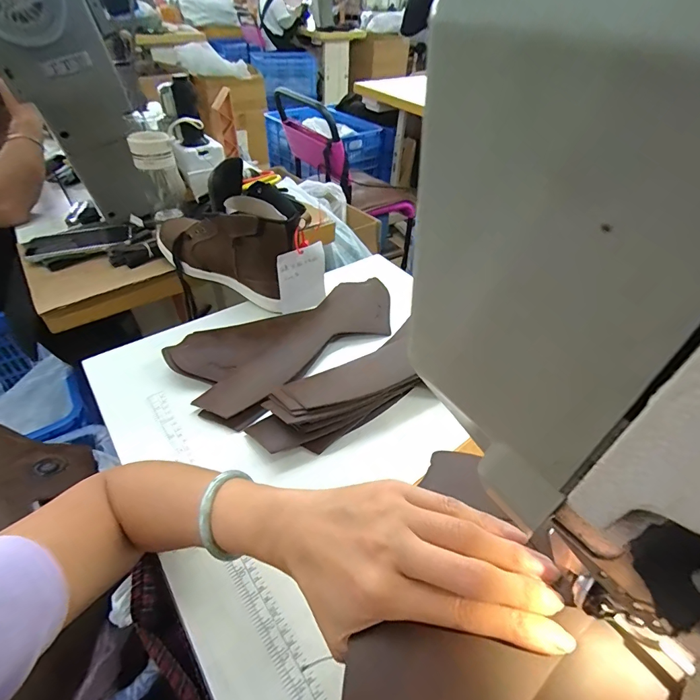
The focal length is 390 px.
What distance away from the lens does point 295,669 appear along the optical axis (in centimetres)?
31.4

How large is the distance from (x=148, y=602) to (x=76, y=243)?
59.4 cm

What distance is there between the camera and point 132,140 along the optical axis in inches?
24.50

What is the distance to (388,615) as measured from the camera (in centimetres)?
18.1

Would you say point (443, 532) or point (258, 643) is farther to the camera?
point (258, 643)

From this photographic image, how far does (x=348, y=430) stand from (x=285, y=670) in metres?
0.23

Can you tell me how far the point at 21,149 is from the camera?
81.3 cm

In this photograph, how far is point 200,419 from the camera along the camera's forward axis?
47.3cm

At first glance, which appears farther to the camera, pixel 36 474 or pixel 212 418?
pixel 36 474

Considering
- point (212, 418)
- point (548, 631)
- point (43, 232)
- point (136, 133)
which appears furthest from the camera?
point (43, 232)

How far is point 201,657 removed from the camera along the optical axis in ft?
1.06

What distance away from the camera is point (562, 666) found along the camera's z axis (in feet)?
0.57

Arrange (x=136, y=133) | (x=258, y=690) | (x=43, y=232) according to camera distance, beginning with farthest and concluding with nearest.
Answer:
(x=43, y=232), (x=136, y=133), (x=258, y=690)

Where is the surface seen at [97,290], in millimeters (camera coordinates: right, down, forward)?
(-391, -92, 608)

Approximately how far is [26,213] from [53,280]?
298 millimetres

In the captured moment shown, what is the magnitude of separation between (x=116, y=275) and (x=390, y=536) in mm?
620

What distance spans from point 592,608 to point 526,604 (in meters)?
0.03

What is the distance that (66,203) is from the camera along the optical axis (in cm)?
82.6

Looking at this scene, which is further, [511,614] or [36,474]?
[36,474]

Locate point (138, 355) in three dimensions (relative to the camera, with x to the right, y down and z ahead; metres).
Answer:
(-0.305, 0.008, 0.568)

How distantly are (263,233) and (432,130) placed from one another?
0.48 meters

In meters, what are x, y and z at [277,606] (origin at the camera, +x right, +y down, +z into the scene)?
(-0.063, 0.224, 0.344)

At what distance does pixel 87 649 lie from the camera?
424mm
